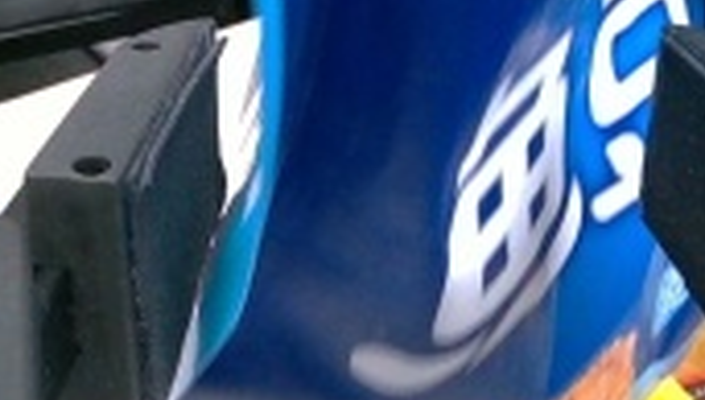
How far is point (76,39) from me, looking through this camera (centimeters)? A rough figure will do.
Somewhere near 105 centimeters.
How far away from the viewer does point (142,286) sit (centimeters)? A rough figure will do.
Its depth is about 8 centimeters.
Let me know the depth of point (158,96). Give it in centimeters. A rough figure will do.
It's about 8 centimeters away.
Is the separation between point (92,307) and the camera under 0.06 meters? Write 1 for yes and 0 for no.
0
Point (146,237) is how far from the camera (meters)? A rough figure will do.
About 0.08 meters from the camera.
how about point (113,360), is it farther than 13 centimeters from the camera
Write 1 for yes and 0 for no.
0
